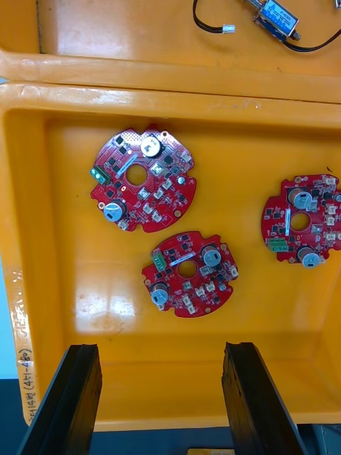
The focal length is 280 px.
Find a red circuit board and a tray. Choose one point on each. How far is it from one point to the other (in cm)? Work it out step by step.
Red circuit board: pixel (323, 229), depth ≈ 27.0 cm
Tray: pixel (62, 271), depth ≈ 27.8 cm
Gap across the image ≈ 26.0 cm
Depth gap = 27.8 - 27.0 = 0.8 cm
Straight-line distance = sqrt(gap across the image^2 + depth gap^2) = sqrt(26.0^2 + 0.8^2) = 26.0 cm
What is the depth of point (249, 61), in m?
0.23
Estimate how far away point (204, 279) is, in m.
0.28
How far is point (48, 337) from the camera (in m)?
0.26
